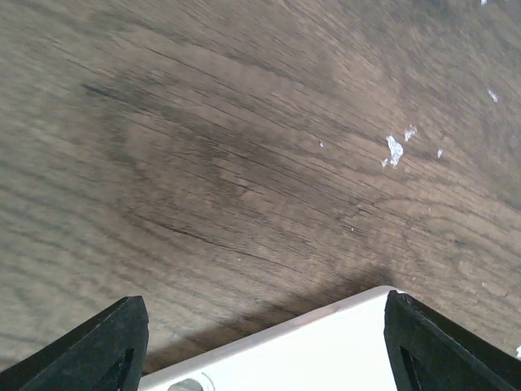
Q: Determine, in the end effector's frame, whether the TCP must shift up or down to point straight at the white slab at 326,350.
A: down
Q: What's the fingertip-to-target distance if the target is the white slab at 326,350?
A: 8.1 centimetres
